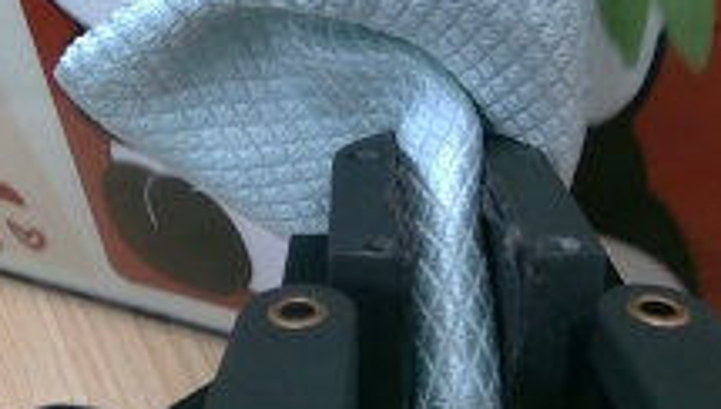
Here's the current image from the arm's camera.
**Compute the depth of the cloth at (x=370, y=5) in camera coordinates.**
Approx. 8.4 cm

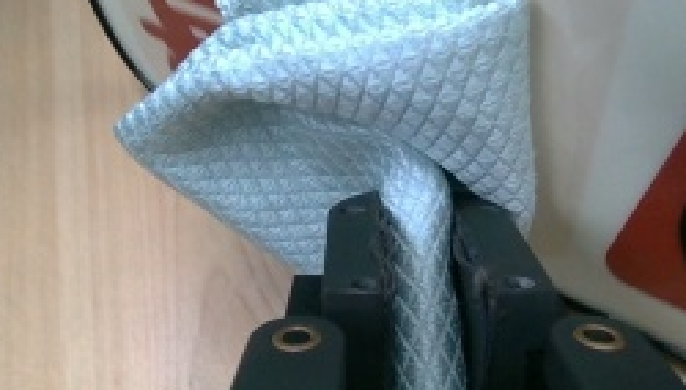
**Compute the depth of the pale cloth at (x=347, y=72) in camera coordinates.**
Approx. 8.3 cm

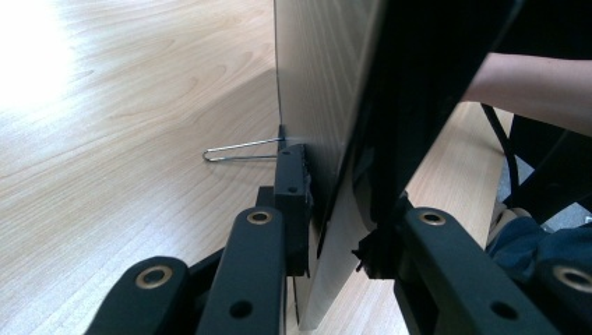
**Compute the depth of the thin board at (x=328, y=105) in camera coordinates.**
Approx. 7.3 cm

